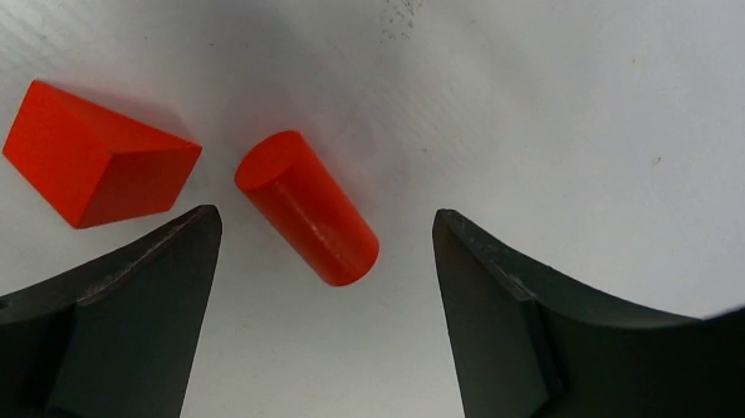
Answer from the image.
1. To come at the wedge from its side facing the gripper, should you approach it from its left or right, in the camera's view?
1) left
2) right
2) right
2. If you swept your gaze across the photo from one side edge to the other, which edge, right or left, should you start from to reach the wedge as early as possible?
1) right
2) left
2) left
